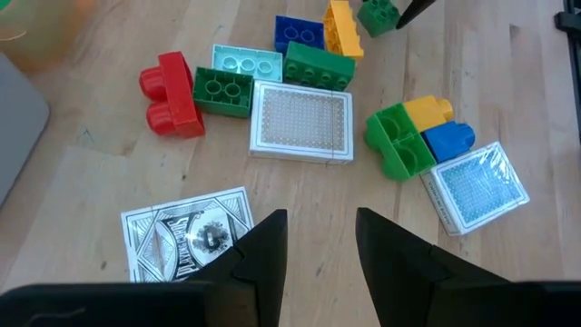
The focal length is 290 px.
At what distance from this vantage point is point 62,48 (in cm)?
24.3

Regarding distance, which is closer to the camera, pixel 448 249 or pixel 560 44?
pixel 448 249

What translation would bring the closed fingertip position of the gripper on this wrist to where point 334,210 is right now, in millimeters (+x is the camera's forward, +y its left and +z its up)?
(150, -27, -19)

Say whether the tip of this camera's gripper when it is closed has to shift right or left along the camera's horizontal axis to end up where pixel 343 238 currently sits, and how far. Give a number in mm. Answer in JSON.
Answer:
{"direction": "right", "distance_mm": 34}

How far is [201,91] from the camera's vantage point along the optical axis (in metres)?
0.246

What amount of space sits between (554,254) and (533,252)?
0.025 meters

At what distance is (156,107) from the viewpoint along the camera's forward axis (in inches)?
8.91

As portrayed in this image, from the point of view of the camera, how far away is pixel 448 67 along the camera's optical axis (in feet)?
1.099

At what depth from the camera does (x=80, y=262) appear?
21.0 cm

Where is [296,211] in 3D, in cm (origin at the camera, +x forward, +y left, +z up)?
(25.3, -0.3, -3.8)

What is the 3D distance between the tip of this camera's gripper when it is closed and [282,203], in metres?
0.144

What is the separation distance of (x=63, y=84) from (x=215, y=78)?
0.126 meters

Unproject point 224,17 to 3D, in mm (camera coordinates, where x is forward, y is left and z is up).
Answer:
(292, 68, 148)

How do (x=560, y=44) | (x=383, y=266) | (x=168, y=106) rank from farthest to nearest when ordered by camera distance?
1. (x=560, y=44)
2. (x=168, y=106)
3. (x=383, y=266)

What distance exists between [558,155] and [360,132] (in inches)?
9.57

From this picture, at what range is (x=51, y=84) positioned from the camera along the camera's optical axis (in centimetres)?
23.9

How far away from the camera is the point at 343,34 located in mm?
277

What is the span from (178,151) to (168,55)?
7.7 centimetres

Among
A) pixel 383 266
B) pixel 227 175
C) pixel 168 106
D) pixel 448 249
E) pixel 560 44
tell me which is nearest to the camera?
pixel 383 266

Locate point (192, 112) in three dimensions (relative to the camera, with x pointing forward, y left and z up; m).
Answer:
(0.225, 0.076, 0.042)

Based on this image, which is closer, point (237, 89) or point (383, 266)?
point (383, 266)

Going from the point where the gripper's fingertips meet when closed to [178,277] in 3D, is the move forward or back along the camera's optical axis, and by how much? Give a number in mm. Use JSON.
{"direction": "forward", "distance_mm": 93}

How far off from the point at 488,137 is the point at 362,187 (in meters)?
0.165

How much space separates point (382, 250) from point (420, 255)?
0.043 ft

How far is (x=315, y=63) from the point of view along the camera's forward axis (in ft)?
0.854

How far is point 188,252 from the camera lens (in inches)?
8.20

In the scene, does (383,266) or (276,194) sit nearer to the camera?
(383,266)
